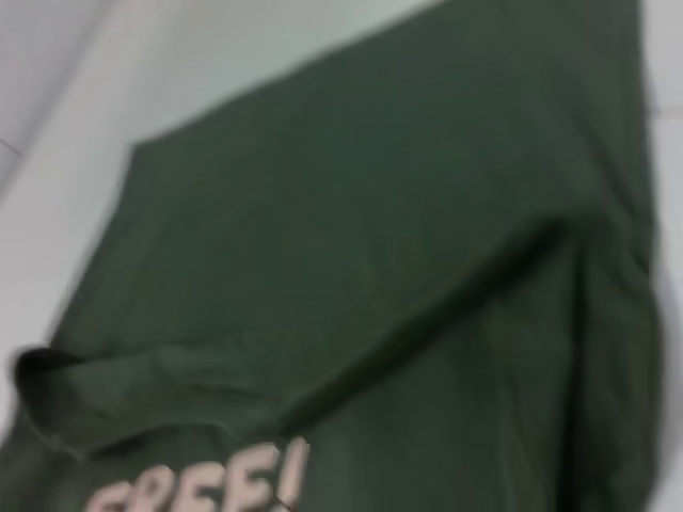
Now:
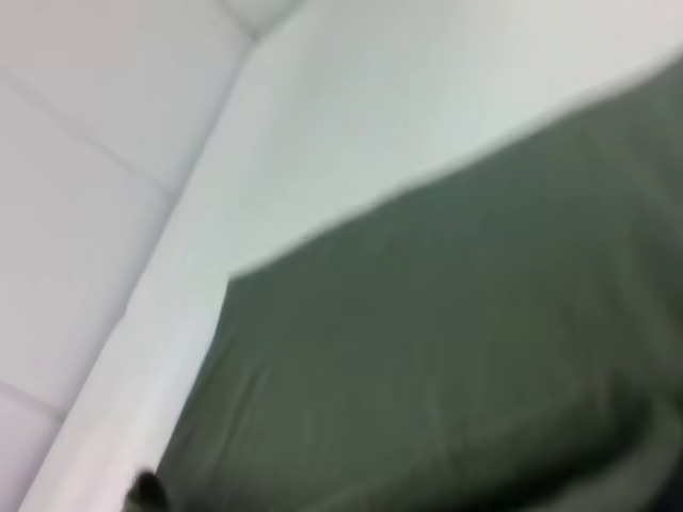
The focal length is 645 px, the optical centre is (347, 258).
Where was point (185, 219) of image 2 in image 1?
[32, 169]
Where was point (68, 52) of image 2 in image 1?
out of view
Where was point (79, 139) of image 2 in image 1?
out of view
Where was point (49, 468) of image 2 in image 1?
out of view
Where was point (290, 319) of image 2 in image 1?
[158, 315]
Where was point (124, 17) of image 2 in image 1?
out of view
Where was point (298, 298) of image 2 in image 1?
[167, 289]
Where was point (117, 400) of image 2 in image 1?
out of view
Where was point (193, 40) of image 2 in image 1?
out of view
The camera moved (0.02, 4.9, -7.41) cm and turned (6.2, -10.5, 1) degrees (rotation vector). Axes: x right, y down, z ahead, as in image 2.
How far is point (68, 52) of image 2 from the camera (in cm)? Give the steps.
Match in image 1: out of view, so can't triangulate
Estimated depth ≈ 104.0 cm
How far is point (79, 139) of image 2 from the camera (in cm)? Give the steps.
Match in image 1: out of view, so can't triangulate
Estimated depth ≈ 103.4 cm
